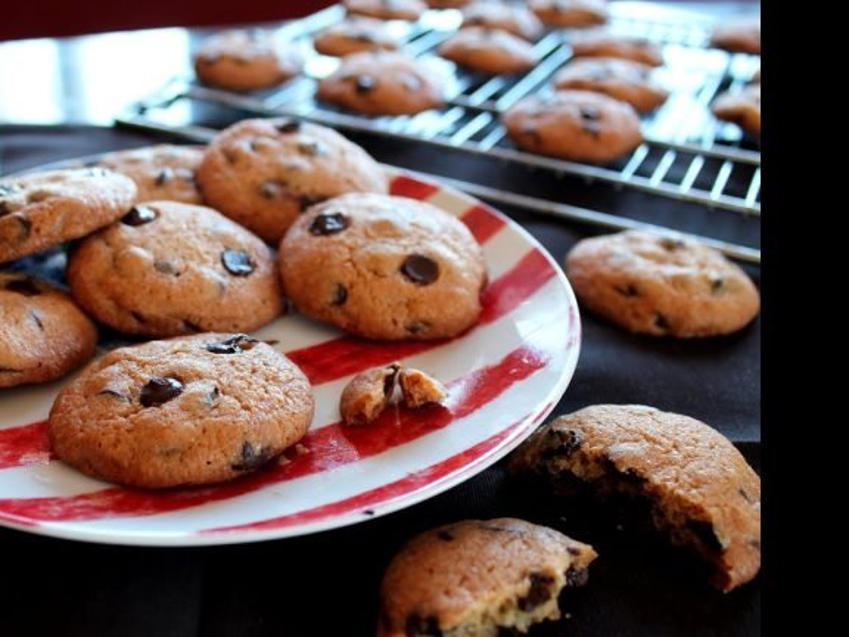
d(the cookie on plate seen at x=180, y=410, the surface at x=490, y=298) (inches): 5.0
true distance the surface at x=329, y=546 to the surface at x=683, y=450 (inches): 3.8
nearer item, the surface at x=215, y=174 vs the cookie on plate seen at x=180, y=410: cookie on plate seen at x=180, y=410
closest to lens, the surface at x=329, y=546 or the surface at x=490, y=298: surface at x=329, y=546
the surface at x=683, y=450 range from camera (inches): 15.9
